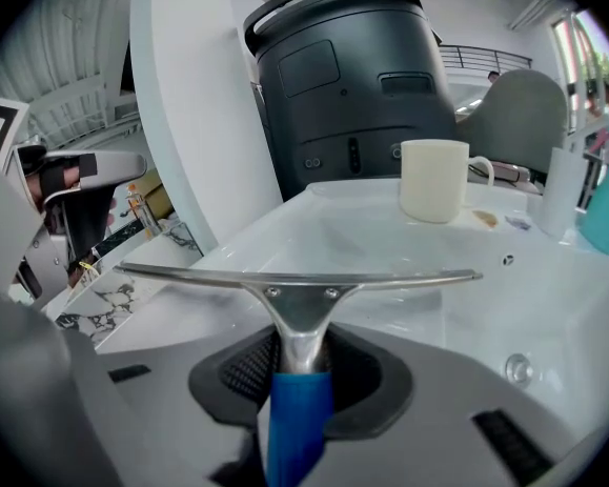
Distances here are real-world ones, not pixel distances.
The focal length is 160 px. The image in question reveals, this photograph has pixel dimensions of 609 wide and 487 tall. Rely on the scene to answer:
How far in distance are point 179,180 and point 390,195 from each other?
40.7 centimetres

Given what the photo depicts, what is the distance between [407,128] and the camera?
27.4cm

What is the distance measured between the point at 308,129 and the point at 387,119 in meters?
0.197

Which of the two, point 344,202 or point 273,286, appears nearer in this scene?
point 273,286

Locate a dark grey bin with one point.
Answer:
(350, 94)

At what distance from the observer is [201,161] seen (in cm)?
25.6

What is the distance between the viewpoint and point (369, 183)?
0.269 m

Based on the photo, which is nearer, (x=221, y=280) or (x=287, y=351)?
(x=287, y=351)

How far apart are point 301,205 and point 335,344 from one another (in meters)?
0.242

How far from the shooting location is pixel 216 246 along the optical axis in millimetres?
330

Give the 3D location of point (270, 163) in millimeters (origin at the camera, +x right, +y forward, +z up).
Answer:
(-93, 408, 222)

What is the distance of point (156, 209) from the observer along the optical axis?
1040mm

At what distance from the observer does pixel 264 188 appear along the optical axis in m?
0.403

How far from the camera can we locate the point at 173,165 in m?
0.248

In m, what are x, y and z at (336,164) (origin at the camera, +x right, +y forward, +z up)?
(0.083, 0.390, 0.208)

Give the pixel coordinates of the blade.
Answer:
(293,281)

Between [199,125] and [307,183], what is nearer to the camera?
[199,125]

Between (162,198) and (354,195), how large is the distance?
1.571 metres

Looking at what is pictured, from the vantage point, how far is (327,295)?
0.107m

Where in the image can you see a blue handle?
(295,409)
